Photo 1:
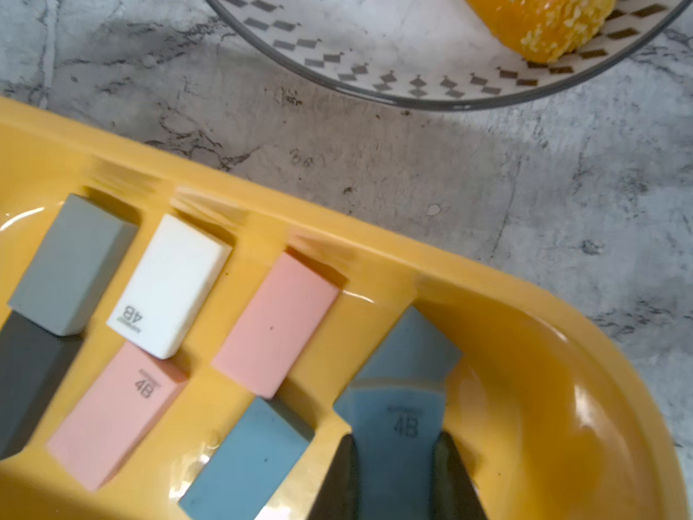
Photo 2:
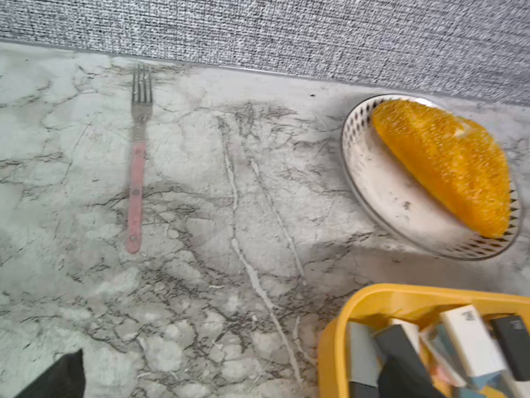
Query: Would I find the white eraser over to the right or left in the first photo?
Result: Left
